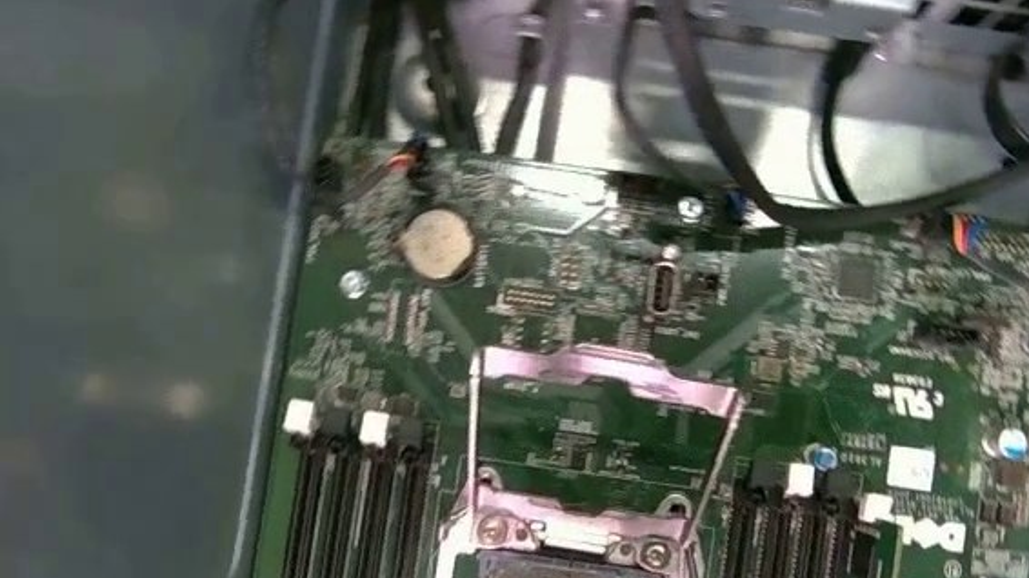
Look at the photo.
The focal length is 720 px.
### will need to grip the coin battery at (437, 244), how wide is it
~2.2 centimetres

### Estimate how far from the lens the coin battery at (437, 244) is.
~20.6 centimetres

